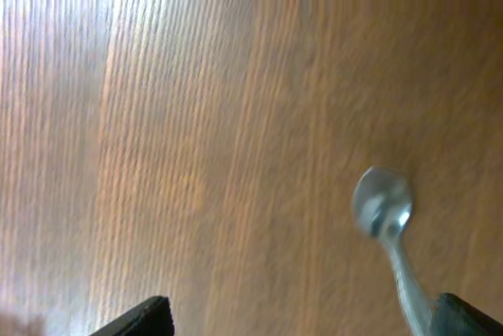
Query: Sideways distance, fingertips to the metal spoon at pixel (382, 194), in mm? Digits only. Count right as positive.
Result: 39
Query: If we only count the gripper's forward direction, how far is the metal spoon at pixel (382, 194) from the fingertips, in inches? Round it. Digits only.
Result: 3
